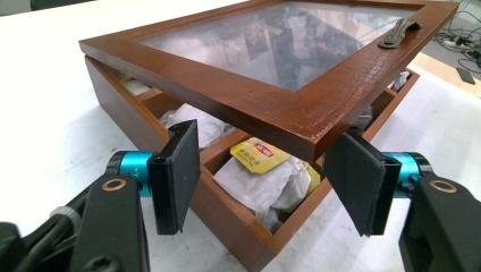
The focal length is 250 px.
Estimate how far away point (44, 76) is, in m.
0.236
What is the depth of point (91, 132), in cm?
20.3
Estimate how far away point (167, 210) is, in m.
0.074
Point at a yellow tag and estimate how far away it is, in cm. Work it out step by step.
Position in the image: (258, 155)
Edge pixels: (235, 145), (274, 165)
Size in the image = sqrt((274 - 235)^2 + (165 - 145)^2) = 44 px
Real size: about 2.8 cm
Depth = focal length * real size / size in the image = 250 * 2.8 / 44 = 15.9 cm
